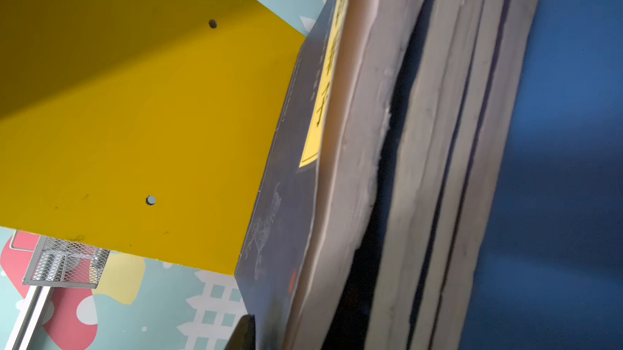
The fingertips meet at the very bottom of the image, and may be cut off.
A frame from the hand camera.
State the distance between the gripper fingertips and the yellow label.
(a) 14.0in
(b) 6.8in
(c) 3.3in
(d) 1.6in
c

